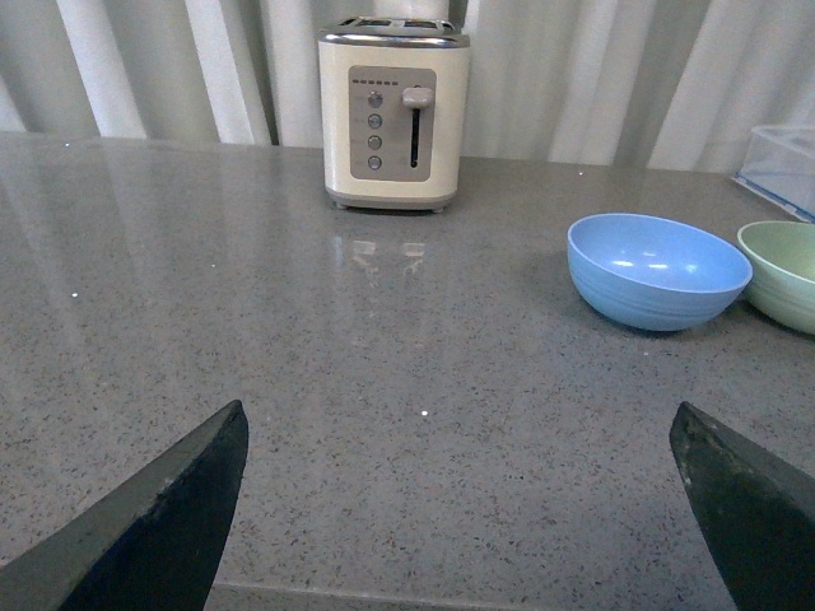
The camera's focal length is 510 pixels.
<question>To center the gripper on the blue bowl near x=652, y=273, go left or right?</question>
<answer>right</answer>
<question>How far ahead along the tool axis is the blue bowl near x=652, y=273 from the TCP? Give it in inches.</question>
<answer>approx. 12.5 inches</answer>
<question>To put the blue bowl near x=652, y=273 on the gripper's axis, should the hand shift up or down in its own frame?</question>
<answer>down</answer>
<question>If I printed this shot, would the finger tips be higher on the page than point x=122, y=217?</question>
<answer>no</answer>
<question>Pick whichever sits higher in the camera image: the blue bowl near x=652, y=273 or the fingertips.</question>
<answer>the blue bowl near x=652, y=273</answer>
